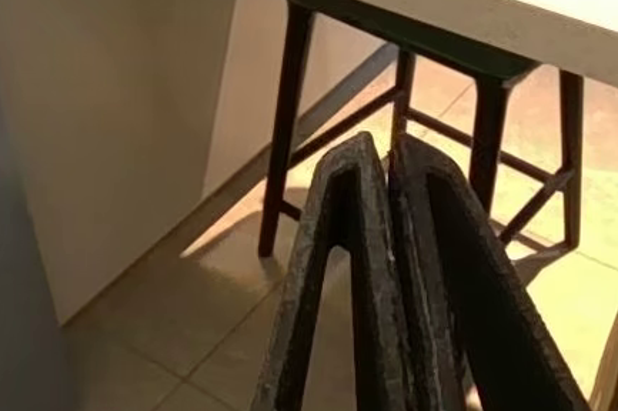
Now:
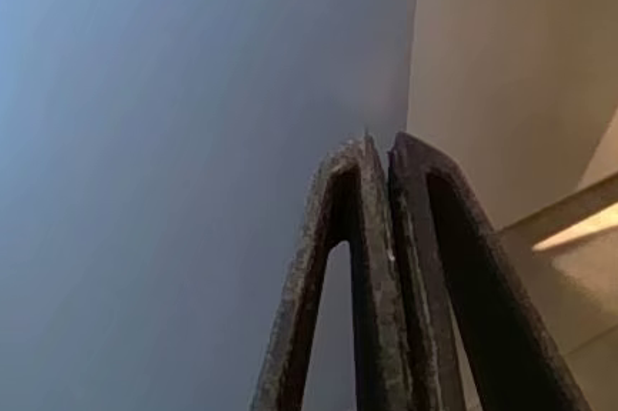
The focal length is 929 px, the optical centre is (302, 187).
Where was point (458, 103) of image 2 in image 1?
[76, 163]
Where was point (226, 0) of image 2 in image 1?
out of view
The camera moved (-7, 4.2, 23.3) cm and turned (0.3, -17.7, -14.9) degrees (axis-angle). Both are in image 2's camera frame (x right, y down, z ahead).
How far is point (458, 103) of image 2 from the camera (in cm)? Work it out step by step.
Same point in image 1: (76, 163)
Lens distortion: small
Without the rotation = (76, 163) rotated by (-0.3, 17.7, 14.9) degrees = (377, 149)
Disparity in x = 377 − 458 = -81 px
Pixels from centre = 377 − 302 = 75 px
Depth = (focal length × move right − pixels from centre × move ahead) / disparity = (929 × (-7) − 75 × 23.3) / (-81) = (-6503 − 1747.5) / (-81) = -8250.5 / (-81) = 101.9 cm
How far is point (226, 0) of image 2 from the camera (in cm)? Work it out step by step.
Same point in image 1: out of view, so can't triangulate
Estimated depth ≈ 68.2 cm
